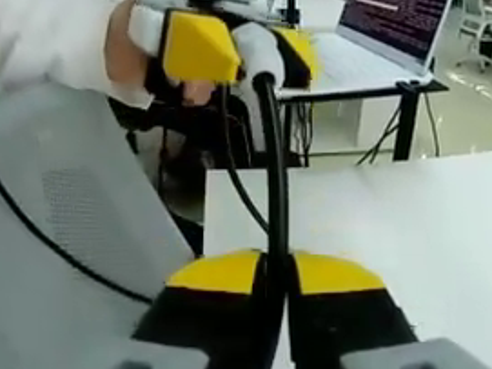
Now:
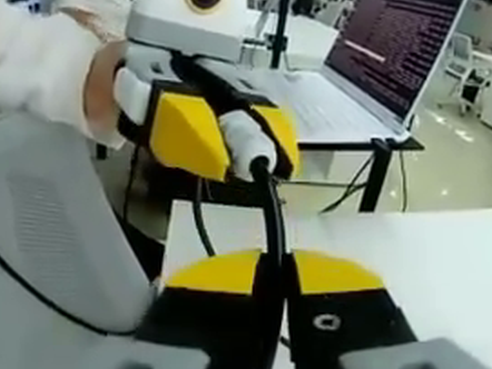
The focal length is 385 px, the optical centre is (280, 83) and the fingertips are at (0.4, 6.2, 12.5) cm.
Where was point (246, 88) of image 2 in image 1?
[261, 18]
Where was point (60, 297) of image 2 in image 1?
[98, 264]
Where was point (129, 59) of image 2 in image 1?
out of view
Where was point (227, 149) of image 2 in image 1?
[238, 56]
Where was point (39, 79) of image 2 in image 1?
[58, 48]
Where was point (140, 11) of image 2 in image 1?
out of view
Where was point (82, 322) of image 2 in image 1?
[121, 289]
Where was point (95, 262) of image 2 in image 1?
[132, 229]
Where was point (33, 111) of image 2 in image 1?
[56, 81]
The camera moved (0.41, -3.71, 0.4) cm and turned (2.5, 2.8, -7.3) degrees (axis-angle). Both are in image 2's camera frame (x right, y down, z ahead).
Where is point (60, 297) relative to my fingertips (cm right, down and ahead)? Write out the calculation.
Same point in image 1: (98, 264)
Lens distortion: too large to triangulate
Depth: about 23.0 cm
Right of the camera: about -17.2 cm
Down from the camera: about 16.7 cm
Offset = (right, down, depth) - fingertips = (-17.2, 16.7, 23.0) - (0.4, 6.2, 12.5) = (-17.6, 10.5, 10.5) cm
Is that point where the fingertips would close? no
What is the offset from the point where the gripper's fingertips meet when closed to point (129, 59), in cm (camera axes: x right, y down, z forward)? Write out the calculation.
Same point in image 1: out of view, so can't triangulate
Depth: about 21.0 cm
Right of the camera: about -8.7 cm
Down from the camera: about -1.4 cm
Offset = (right, down, depth) - fingertips = (-8.7, -1.4, 21.0) - (0.4, 6.2, 12.5) = (-9.1, -7.6, 8.5) cm
Is that point where the fingertips would close? no
